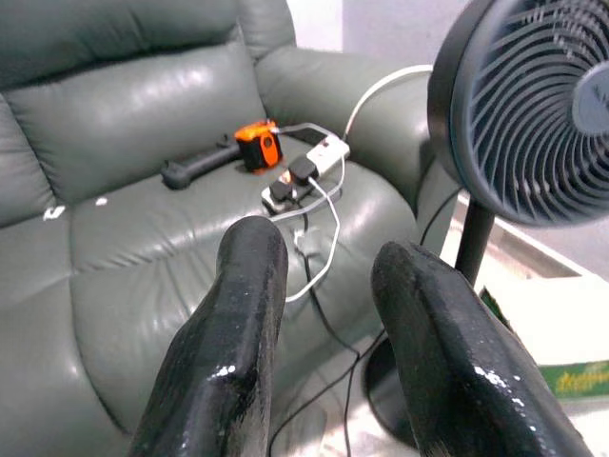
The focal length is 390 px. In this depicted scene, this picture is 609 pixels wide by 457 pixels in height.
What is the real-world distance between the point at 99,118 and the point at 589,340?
1.120m

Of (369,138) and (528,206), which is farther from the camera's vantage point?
(369,138)

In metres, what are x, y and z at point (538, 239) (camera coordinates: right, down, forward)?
(0.662, 0.020, 1.098)

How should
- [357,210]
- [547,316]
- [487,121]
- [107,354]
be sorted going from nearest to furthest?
[487,121] → [107,354] → [357,210] → [547,316]

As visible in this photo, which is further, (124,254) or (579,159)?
(124,254)

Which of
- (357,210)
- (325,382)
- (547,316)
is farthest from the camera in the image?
(325,382)

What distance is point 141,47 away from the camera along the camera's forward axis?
34.15 inches

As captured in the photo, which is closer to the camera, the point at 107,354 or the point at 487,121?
the point at 487,121

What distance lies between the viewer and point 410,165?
67.7 cm

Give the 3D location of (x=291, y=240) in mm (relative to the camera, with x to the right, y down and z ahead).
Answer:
(-25, 14, 635)

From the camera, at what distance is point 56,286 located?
622 mm

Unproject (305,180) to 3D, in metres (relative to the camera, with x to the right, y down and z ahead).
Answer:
(-0.002, -0.097, 0.726)

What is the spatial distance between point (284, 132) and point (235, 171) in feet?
0.647

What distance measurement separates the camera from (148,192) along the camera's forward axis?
83.4cm

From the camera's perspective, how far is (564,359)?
72.7 centimetres

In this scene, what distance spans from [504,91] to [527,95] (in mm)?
23

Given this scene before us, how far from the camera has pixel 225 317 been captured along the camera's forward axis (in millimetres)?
61

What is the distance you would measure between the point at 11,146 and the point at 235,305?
0.998 metres

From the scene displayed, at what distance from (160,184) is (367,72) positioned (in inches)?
20.24

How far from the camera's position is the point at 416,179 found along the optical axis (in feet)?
2.235

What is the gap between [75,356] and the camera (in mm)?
512

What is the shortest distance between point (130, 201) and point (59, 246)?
16.1cm

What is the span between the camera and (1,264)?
69.1 cm
